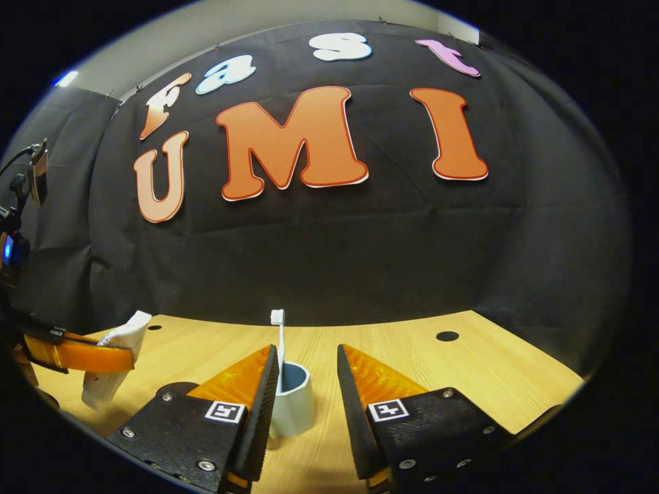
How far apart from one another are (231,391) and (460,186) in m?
0.60

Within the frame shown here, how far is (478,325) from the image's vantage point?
441 millimetres

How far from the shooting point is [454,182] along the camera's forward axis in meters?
0.47

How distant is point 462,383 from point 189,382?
1.571 feet

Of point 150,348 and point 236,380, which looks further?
point 150,348

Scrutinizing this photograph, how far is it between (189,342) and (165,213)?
50.1cm

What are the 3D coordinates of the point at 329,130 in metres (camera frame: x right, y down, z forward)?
(0.010, -0.332, 0.486)

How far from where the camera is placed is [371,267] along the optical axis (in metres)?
0.55

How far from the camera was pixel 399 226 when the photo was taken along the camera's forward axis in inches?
20.45

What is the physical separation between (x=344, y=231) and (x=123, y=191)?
38.31 inches

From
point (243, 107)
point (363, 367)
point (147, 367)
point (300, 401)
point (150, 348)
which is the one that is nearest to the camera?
point (363, 367)

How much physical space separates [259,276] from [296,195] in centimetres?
27.6

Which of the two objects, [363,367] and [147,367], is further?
[147,367]

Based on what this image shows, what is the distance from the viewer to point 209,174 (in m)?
0.56

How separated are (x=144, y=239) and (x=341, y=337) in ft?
2.73

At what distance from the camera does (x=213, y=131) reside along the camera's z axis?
53.0cm

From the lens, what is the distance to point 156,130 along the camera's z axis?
55.6 centimetres

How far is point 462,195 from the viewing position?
1.552 feet

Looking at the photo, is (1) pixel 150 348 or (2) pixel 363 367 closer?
(2) pixel 363 367

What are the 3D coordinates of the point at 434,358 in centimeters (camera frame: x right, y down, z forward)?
(21.9, 24.6, 35.0)

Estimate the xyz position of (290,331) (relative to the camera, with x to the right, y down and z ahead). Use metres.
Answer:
(-0.107, 0.274, 0.579)

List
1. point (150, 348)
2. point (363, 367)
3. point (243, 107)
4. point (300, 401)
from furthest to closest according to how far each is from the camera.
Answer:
point (243, 107) > point (150, 348) > point (300, 401) > point (363, 367)

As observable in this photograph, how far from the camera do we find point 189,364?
13.20 inches
